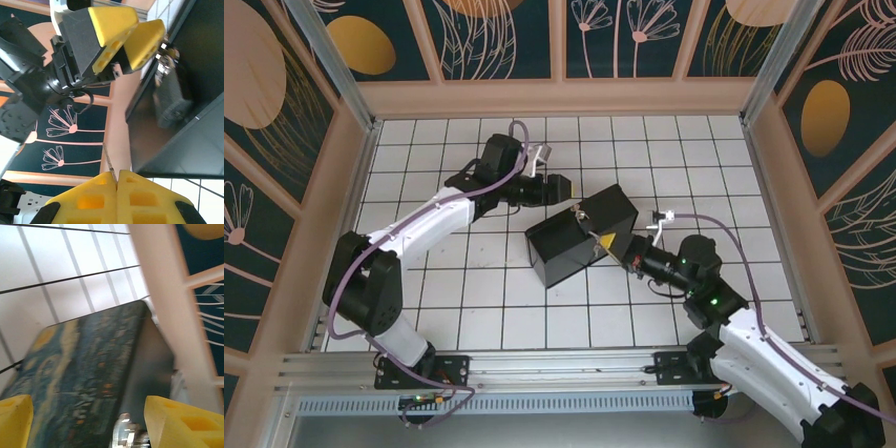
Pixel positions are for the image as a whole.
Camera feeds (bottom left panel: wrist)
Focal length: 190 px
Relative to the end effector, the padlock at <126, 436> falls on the right.
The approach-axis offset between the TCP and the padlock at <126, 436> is 0.008 m.
